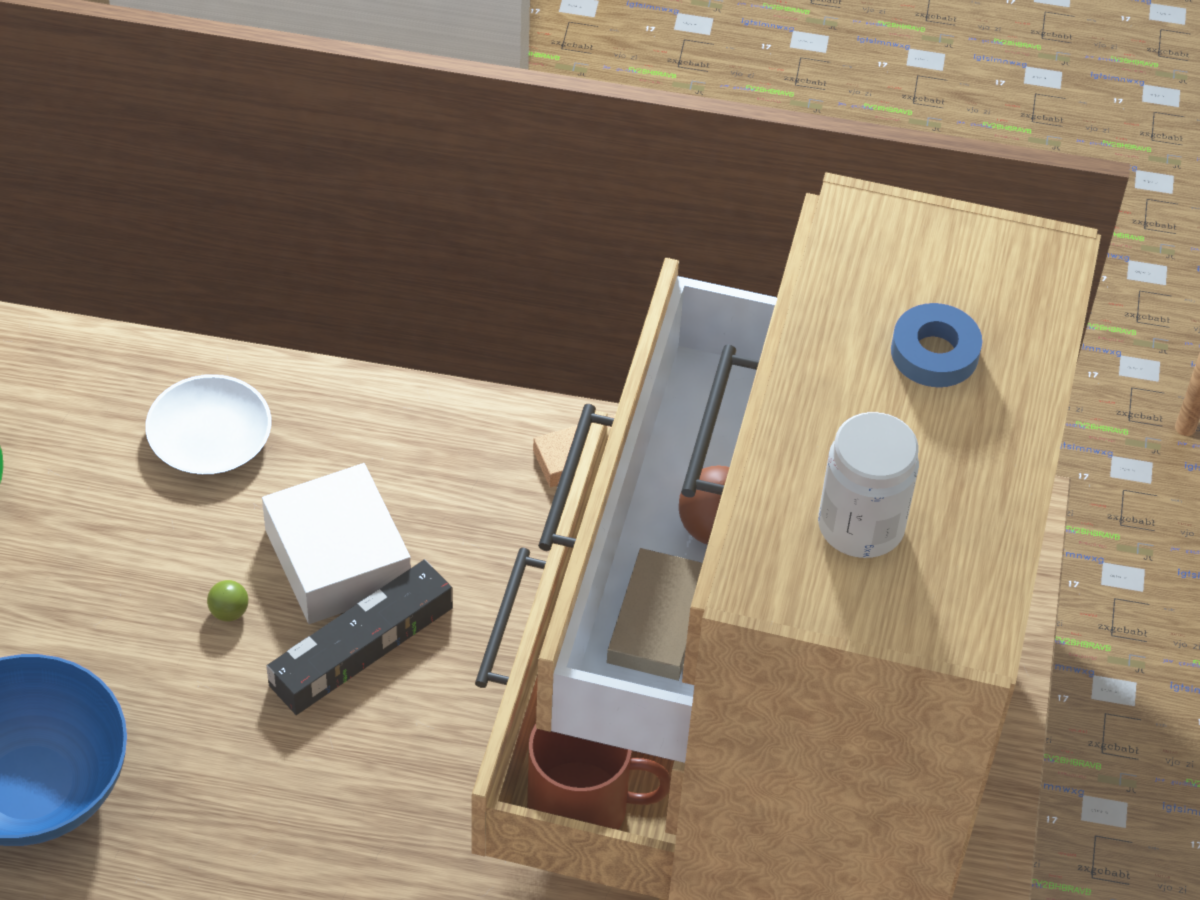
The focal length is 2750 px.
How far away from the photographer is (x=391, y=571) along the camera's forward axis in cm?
264.6

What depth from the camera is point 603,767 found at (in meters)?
2.415

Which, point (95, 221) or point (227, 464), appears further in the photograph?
point (95, 221)

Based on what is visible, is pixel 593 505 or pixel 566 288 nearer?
pixel 593 505

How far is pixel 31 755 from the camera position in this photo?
100.55 inches

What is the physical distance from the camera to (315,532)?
2654 mm

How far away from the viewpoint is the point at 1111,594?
350.4cm

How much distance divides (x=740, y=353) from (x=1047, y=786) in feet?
3.715

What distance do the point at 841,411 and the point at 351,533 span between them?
0.716 meters

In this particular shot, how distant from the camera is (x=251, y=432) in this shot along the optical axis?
278.3cm

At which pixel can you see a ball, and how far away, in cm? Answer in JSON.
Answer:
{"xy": [227, 600], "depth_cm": 262.6}

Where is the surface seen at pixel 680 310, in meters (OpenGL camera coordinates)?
(0.069, 0.120, -2.366)

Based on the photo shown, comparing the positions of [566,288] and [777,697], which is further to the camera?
[566,288]

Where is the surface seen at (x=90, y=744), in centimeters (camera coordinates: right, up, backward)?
(-47.2, -27.3, -254.9)

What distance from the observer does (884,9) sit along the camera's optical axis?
4125mm

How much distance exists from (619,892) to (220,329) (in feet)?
3.536

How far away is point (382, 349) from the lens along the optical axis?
10.728ft

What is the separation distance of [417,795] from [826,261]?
0.693 m
